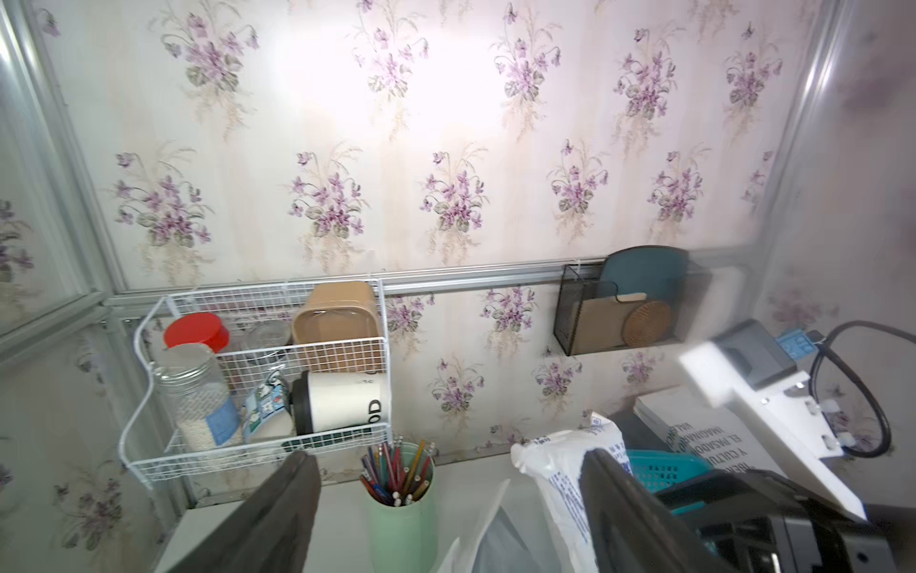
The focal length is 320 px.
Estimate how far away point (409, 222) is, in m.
0.55
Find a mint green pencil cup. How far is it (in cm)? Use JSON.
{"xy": [402, 528], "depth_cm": 43.1}
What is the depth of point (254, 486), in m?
0.64
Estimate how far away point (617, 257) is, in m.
0.56
